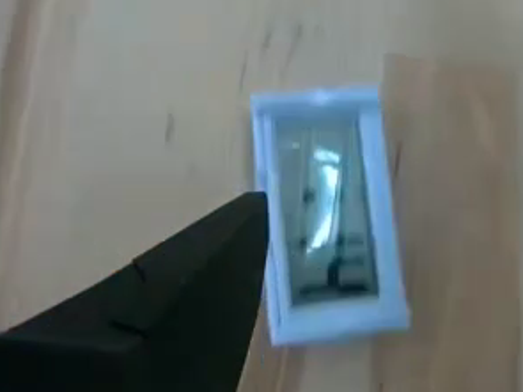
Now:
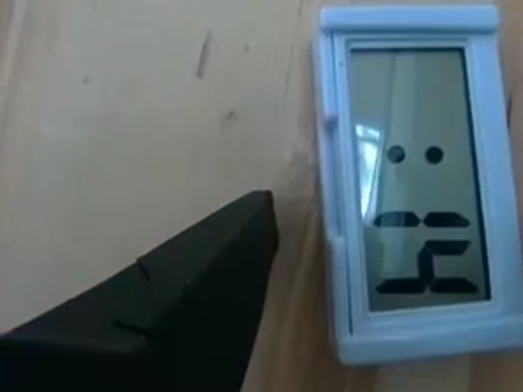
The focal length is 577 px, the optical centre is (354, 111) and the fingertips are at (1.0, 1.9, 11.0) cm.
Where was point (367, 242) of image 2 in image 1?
[291, 258]
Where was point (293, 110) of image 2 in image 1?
[237, 165]
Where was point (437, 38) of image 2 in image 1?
[337, 113]
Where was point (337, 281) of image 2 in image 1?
[269, 286]
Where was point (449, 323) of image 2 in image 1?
[350, 315]
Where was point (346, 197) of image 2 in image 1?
[275, 227]
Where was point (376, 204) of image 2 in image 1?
[298, 231]
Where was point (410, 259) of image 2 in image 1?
[322, 270]
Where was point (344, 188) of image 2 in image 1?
[274, 221]
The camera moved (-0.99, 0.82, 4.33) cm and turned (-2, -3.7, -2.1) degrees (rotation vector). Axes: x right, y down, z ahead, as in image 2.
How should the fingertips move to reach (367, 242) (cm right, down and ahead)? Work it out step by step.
Match in image 1: (291, 258)
Lens distortion: small
With the camera's turn undone = (291, 258) rotated by (2, 3.7, 2.1) degrees = (324, 234)
Disparity in x = 324 - 367 = -43 px
Pixels from centre = 324 - 354 = -30 px
Depth = (focal length * move right - pixels from centre * move ahead) / disparity = (577 * (-0.99) - (-30) * 4.33) / (-43) = (-571.23 - (-129.9)) / (-43) = -441.33 / (-43) = 10.3 cm
Right of the camera = (x - centre x) * depth / focal length = (367 - 354) * 10.3 / 577 = 0.2 cm
Down from the camera = (y - centre y) * depth / focal length = (242 - 111) * 10.3 / 577 = 2.3 cm
Offset = (right, down, depth) - fingertips = (0.2, 2.3, 10.3) - (1.0, 1.9, 11.0) = (-0.8, 0.4, -0.7) cm
Is that point where the fingertips would close? yes
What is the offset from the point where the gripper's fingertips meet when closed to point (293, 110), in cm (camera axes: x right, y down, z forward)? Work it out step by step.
Match in image 1: (237, 165)
Lens distortion: small
With the camera's turn undone = (237, 165) rotated by (2, 3.7, 2.1) degrees = (274, 141)
Disparity in y = 141 - 110 = 31 px
Pixels from centre = 141 - 111 = 30 px
Depth = (focal length * move down - pixels from centre * move ahead) / disparity = (577 * 0.82 - 30 * 4.33) / 31 = (473.14 - 129.9) / 31 = 343.24 / 31 = 11.1 cm
Right of the camera = (x - centre x) * depth / focal length = (293 - 354) * 11.1 / 577 = -1.2 cm
Down from the camera = (y - centre y) * depth / focal length = (110 - 111) * 11.1 / 577 = 0.0 cm
Offset = (right, down, depth) - fingertips = (-1.2, 0.0, 11.1) - (1.0, 1.9, 11.0) = (-2.2, -1.9, 0.1) cm
Is that point where the fingertips would close? maybe
